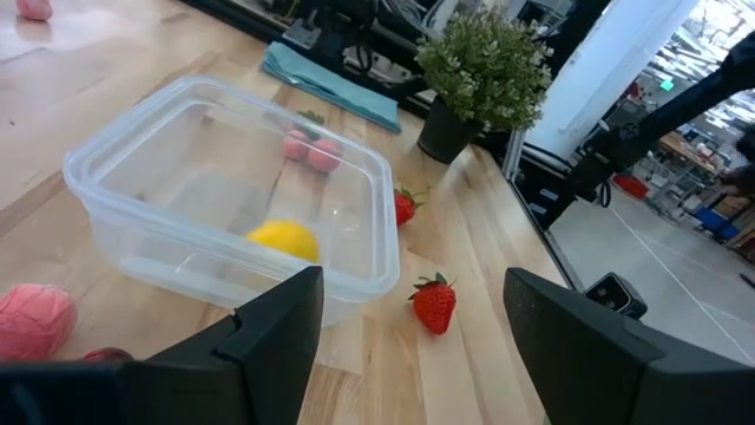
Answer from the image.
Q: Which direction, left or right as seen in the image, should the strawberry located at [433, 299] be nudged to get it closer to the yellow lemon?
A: left
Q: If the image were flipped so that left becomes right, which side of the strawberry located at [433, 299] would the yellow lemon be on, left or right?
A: right
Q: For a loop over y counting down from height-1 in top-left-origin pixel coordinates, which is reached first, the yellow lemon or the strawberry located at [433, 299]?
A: the strawberry
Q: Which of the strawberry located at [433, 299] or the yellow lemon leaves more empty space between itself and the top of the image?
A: the strawberry
